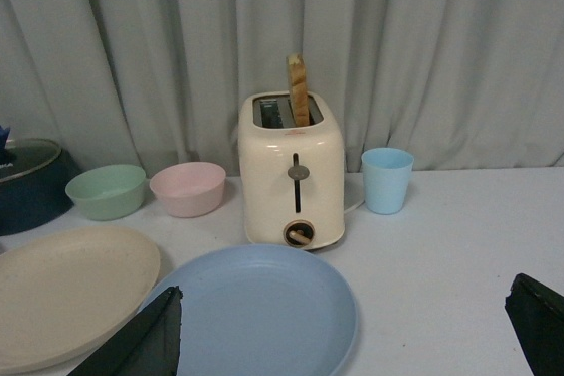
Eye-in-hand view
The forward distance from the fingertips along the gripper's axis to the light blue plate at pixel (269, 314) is 0.242 m.
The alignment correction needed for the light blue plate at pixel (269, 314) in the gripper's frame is 0.038 m to the left and 0.261 m down.
